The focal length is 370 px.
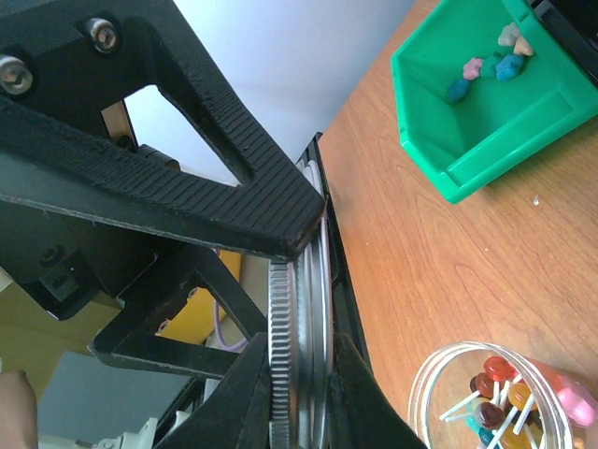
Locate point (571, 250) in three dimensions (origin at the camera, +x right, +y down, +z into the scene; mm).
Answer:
(175, 17, 233)

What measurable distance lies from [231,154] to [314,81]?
0.68m

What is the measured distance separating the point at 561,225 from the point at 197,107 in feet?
0.85

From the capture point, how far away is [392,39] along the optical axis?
0.60 metres

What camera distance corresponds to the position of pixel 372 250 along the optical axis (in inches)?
16.80

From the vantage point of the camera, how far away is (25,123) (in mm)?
64

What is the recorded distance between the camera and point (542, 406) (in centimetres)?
16.9

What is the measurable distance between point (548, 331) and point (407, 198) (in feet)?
0.67

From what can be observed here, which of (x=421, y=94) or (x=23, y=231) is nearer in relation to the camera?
(x=23, y=231)

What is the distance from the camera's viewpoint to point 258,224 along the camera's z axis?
68 millimetres

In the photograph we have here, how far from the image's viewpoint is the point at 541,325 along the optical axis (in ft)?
0.76

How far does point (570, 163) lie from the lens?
0.26 m

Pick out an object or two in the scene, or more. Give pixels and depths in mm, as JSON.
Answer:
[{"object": "green bin", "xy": [486, 159], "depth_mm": 274}]

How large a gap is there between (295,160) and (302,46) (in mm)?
240

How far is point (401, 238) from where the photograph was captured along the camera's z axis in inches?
15.28

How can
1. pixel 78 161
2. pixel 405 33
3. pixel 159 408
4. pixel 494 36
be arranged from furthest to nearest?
pixel 159 408 → pixel 405 33 → pixel 494 36 → pixel 78 161

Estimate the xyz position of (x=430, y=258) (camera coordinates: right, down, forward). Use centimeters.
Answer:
(12.1, 3.2, 34.0)

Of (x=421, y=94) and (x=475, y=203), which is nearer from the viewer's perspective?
(x=475, y=203)
